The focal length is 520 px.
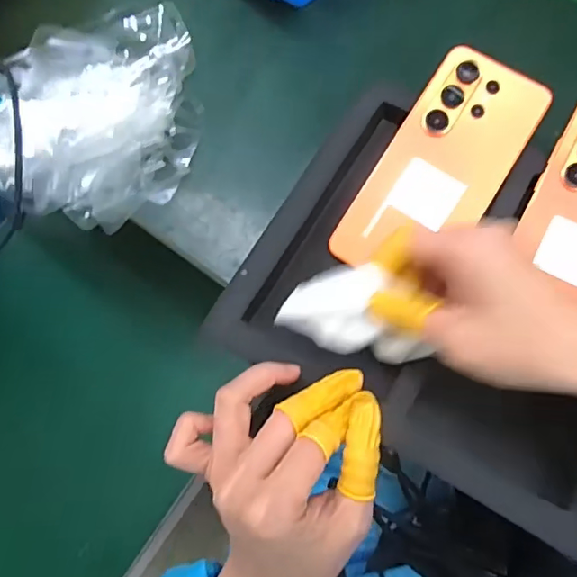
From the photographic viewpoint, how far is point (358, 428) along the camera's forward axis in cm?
26.3

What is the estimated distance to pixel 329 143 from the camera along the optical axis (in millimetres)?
353

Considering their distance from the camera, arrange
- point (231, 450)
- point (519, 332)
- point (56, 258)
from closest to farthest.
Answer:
point (519, 332)
point (231, 450)
point (56, 258)

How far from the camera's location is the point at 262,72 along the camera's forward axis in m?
0.442

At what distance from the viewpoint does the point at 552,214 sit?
0.316 metres

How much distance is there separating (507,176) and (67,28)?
406 millimetres

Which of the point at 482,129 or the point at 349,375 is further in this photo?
the point at 482,129

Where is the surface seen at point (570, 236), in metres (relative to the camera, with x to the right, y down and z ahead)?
(0.182, -0.034, 0.313)

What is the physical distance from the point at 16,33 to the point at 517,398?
19.59 inches

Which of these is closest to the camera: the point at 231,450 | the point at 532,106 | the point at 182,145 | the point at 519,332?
the point at 519,332

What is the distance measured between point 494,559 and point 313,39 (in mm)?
474

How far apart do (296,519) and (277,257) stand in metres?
0.156

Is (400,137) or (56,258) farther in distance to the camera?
(56,258)

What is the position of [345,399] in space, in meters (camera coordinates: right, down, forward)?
(0.033, 0.059, 0.285)

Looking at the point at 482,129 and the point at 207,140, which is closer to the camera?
the point at 482,129

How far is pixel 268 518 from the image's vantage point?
0.244m

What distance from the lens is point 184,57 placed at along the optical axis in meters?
0.430

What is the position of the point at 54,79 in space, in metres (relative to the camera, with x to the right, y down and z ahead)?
(-0.193, -0.176, 0.443)

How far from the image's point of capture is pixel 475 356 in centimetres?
23.5

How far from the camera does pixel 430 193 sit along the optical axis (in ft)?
1.088

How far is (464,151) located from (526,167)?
0.041 meters

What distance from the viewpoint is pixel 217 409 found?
0.907 ft
